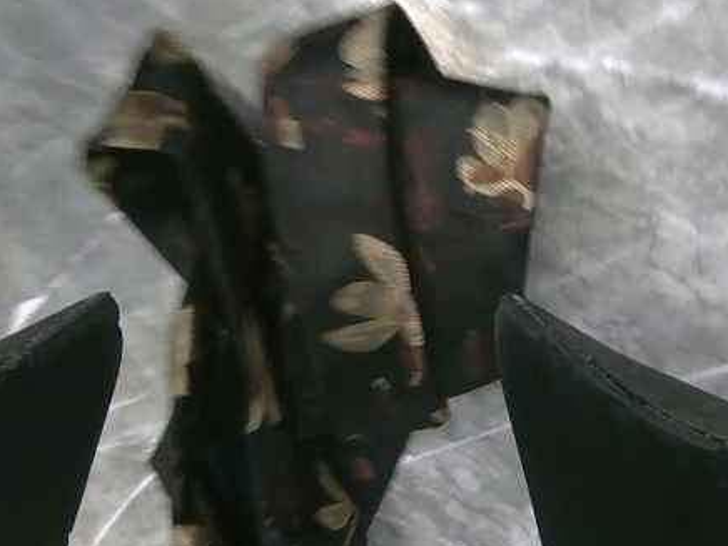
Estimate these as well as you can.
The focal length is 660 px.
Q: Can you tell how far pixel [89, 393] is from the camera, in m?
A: approx. 0.130 meters
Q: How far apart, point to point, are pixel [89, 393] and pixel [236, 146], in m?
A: approx. 0.084 meters
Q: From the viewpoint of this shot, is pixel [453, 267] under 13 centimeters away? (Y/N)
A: N
